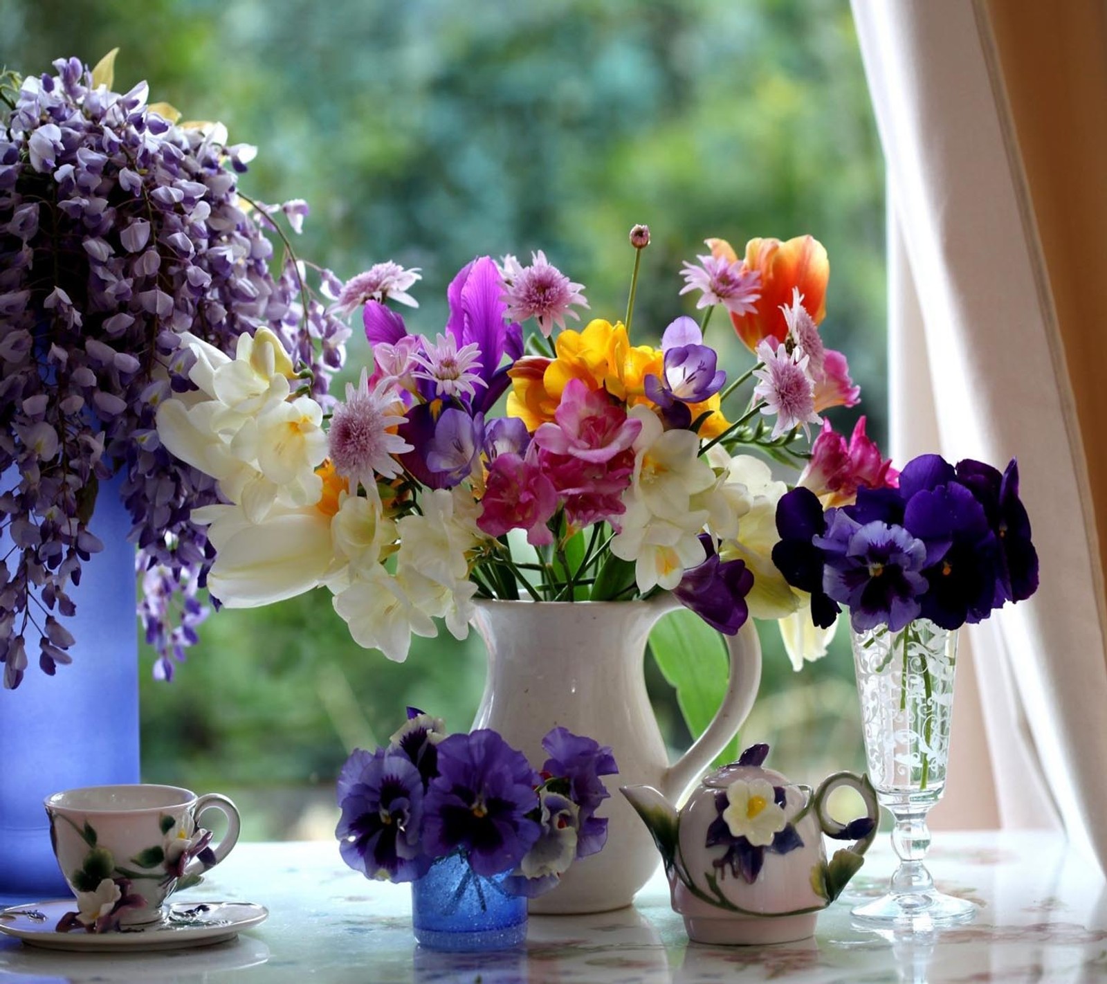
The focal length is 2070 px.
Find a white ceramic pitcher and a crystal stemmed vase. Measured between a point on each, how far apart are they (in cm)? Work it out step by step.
White ceramic pitcher: at (603, 710), depth ≈ 107.6 cm
Crystal stemmed vase: at (908, 758), depth ≈ 106.2 cm
Gap in the image plane ≈ 15.7 cm
Depth gap = 107.6 - 106.2 = 1.4 cm
Straight-line distance = √(gap in the image plane² + depth gap²) = √(15.7² + 1.4²) = 15.8 cm
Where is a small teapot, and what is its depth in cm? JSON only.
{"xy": [754, 851], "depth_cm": 100.3}
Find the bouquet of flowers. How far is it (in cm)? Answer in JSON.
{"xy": [528, 464], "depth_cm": 98.8}
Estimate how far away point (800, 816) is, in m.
1.009
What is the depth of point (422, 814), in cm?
97.8
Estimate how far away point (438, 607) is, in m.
1.018
